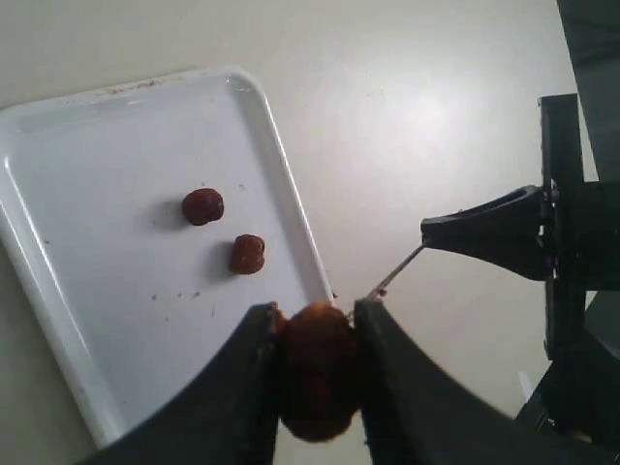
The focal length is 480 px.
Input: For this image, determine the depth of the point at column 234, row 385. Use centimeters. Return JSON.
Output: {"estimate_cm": 8.1}
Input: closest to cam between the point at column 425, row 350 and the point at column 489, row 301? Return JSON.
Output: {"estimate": "point at column 425, row 350"}
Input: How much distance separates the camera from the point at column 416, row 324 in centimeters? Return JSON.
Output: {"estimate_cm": 48.3}
